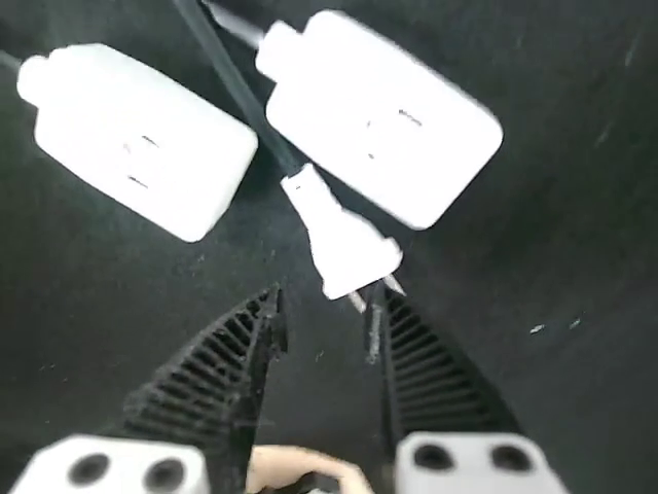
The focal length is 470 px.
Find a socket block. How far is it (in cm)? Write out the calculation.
Pixel: (138, 139)
Edge pixels: (94, 186), (162, 73)
Size in pixels = √((162 − 94)² + (186 − 73)²) = 132 px
Real size ≈ 3.3 cm
Distance = focal length × real size / size in pixels = 470 × 3.3 / 132 = 11.8 cm
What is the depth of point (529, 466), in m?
0.074
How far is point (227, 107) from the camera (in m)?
0.125
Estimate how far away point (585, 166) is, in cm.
12.9
